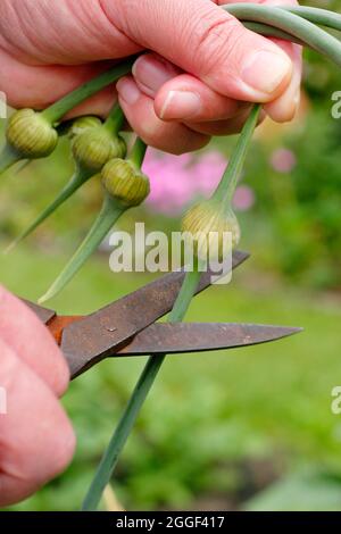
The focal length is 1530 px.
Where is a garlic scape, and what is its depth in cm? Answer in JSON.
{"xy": [113, 208], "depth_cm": 56.4}
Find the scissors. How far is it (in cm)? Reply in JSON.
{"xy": [144, 331], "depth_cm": 54.5}
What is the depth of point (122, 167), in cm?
56.6
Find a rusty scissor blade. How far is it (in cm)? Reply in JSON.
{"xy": [125, 319], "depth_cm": 54.7}
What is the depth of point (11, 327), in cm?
46.4
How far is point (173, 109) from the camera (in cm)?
58.3
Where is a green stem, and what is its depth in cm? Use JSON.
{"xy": [136, 400], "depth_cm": 52.3}
